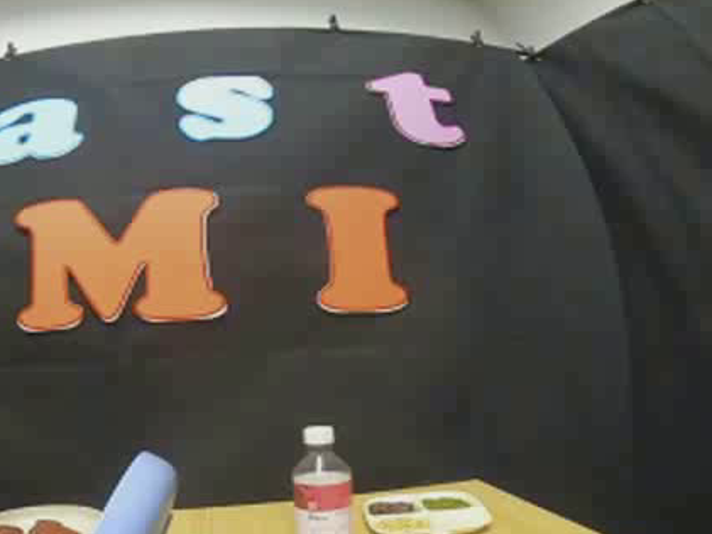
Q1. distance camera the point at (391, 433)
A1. The point at (391, 433) sits about 32.8 inches away.

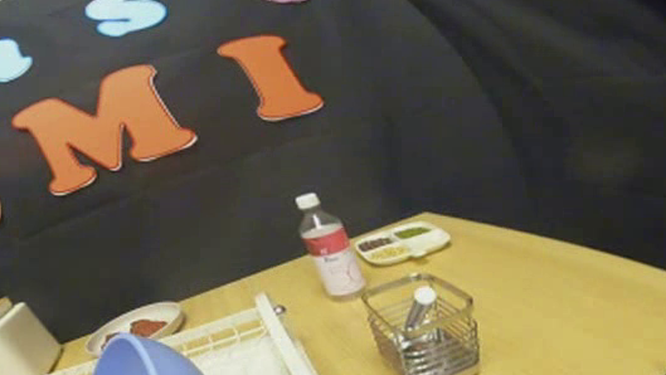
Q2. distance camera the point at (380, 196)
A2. The point at (380, 196) sits about 36.5 inches away.

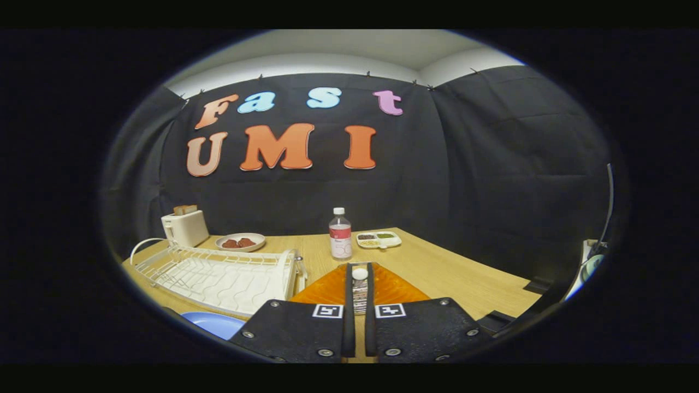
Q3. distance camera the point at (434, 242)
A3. The point at (434, 242) sits about 36.0 inches away.

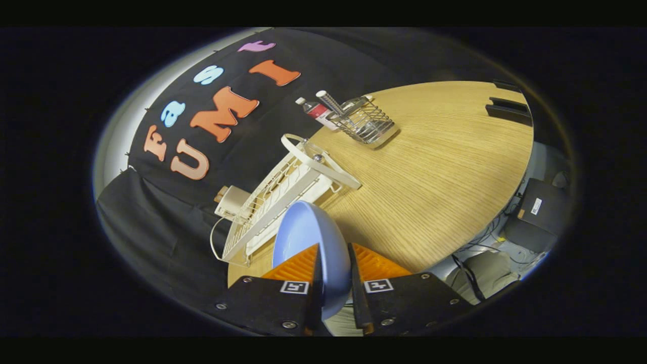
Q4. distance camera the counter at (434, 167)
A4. The counter at (434, 167) sits about 6.5 inches away.

